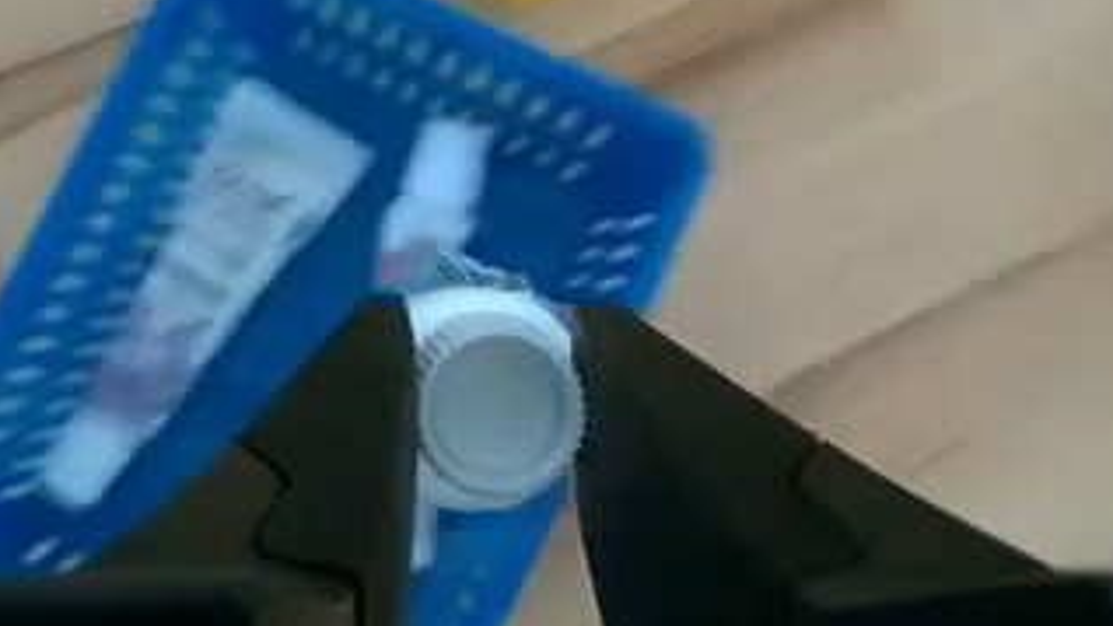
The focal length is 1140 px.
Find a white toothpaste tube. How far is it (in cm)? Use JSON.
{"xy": [278, 166], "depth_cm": 26.3}
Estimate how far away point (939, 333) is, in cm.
27.1
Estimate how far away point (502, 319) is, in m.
0.097
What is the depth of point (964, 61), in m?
0.280
